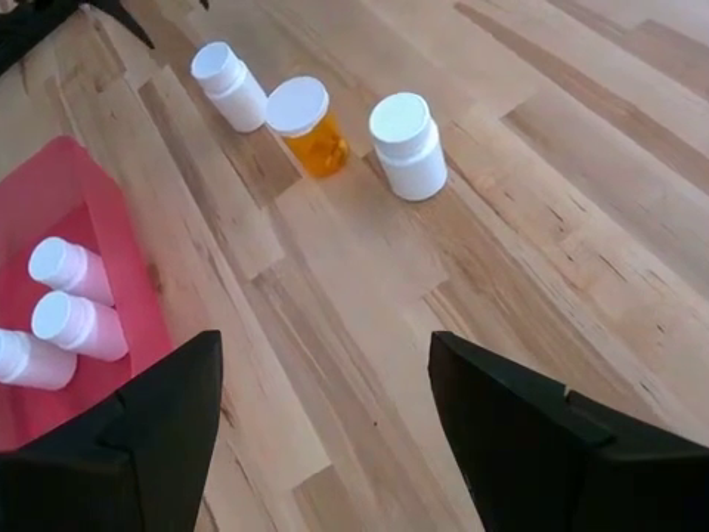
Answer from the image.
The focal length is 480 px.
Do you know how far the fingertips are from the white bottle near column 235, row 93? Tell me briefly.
About 318 millimetres straight-line.
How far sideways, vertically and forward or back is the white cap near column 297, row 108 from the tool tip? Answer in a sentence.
You'd move 5 millimetres to the left, 41 millimetres up and 245 millimetres forward.
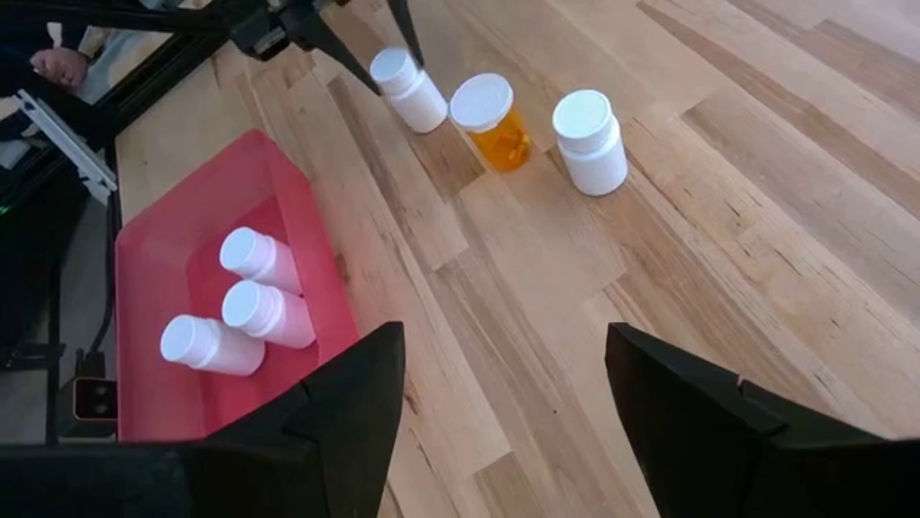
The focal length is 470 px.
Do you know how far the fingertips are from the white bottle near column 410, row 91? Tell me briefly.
About 319 millimetres straight-line.
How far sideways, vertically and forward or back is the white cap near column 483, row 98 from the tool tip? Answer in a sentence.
You'd move 1 millimetre to the left, 46 millimetres up and 248 millimetres forward.
